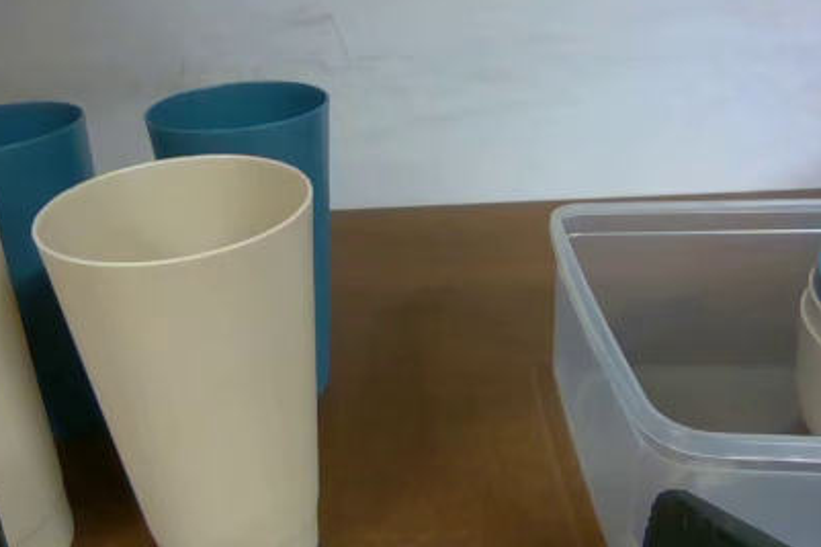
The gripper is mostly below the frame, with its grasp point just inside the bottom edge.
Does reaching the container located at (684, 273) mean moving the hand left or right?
right
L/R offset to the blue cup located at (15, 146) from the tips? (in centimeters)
left by 13.6 centimeters
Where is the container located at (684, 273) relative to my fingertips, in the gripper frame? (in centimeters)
right by 19.2 centimeters, down by 7.7 centimeters, forward by 26.0 centimeters
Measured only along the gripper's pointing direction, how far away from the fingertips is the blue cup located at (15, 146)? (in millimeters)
210 millimeters
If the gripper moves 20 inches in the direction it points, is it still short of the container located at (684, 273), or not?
no
